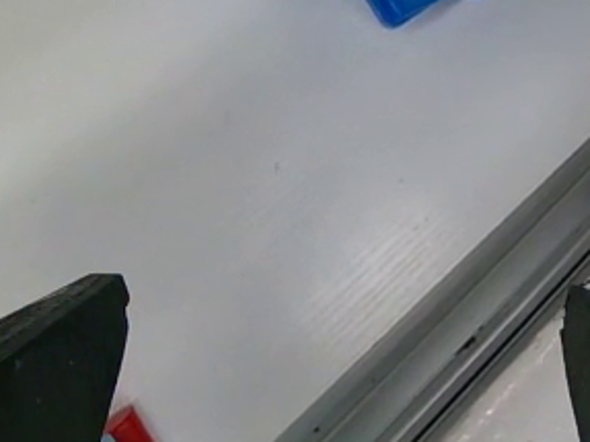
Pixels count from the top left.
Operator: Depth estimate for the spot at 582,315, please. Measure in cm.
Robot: 13.1
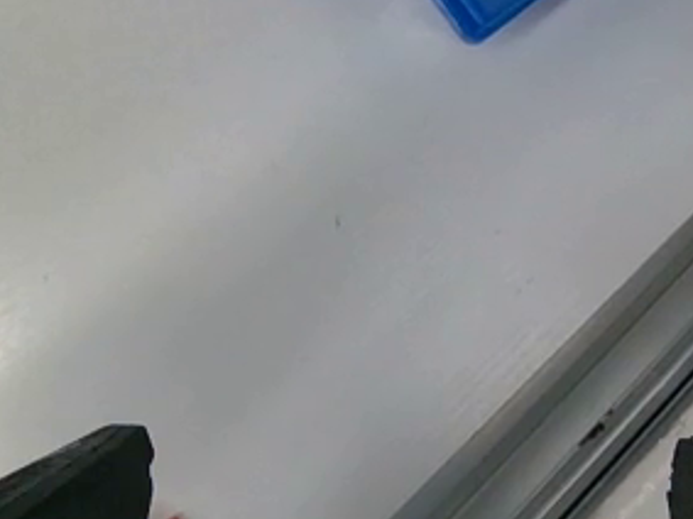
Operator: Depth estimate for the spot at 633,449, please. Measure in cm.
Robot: 45.0
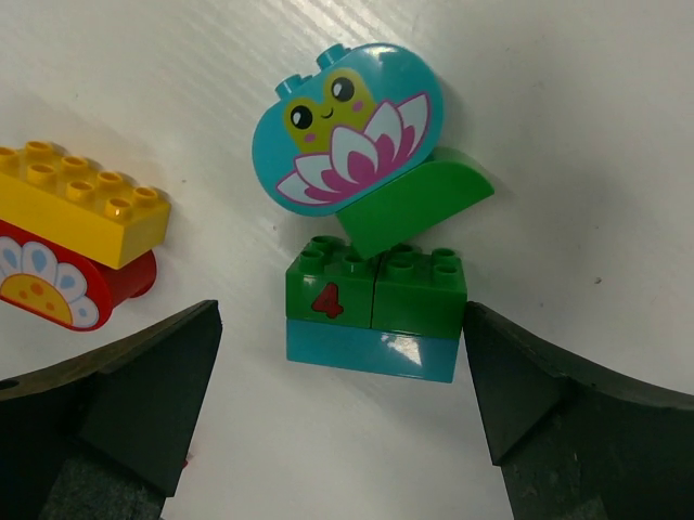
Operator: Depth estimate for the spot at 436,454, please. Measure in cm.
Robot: 21.1
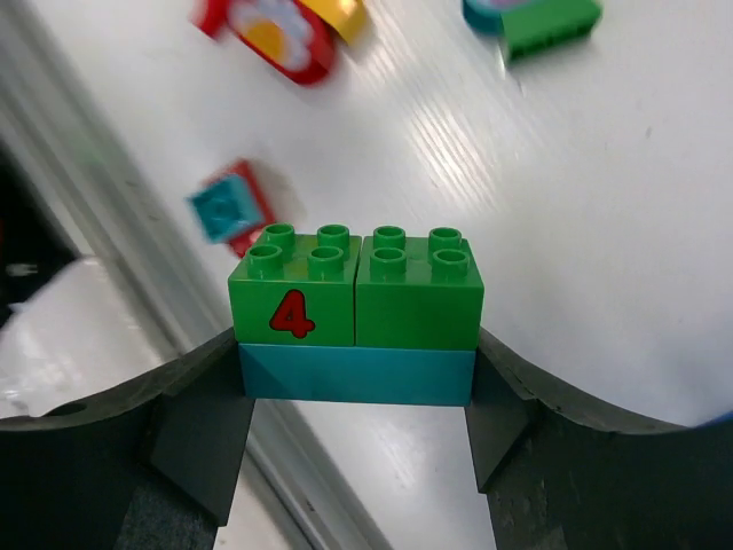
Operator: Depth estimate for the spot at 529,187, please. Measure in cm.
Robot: 26.9
